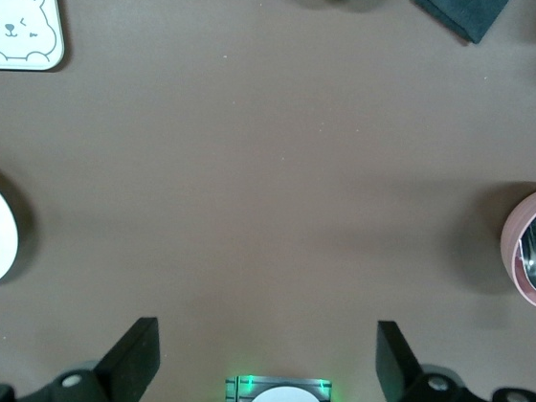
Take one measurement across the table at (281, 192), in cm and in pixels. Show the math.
True size: about 81.1 cm
Edge pixels: (3, 192), (529, 192)
Size in pixels = 529 - 3 = 526 px
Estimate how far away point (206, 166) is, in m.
0.553
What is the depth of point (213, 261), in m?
0.599
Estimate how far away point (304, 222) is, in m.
0.582
